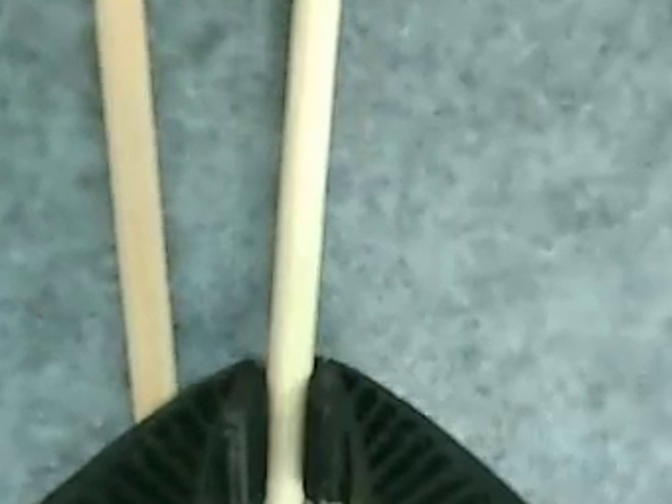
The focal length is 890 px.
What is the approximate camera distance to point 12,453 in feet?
0.41

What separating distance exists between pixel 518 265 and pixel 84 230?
5.9 centimetres

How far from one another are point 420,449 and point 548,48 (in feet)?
0.18

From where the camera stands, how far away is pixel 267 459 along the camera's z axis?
11.8 centimetres

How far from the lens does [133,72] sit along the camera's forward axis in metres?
0.11

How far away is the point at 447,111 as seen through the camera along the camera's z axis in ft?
0.39

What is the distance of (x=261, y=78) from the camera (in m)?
0.12

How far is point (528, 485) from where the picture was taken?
0.13 m

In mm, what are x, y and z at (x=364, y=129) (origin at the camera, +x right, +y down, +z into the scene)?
(4, -16, 119)

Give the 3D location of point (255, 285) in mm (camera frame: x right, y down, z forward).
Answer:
(-11, 5, 122)

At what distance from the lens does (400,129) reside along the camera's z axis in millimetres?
119

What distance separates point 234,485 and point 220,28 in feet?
0.19

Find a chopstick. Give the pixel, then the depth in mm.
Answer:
(307, 107), 115 mm

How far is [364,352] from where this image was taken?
12.4 cm

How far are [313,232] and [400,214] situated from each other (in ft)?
0.04
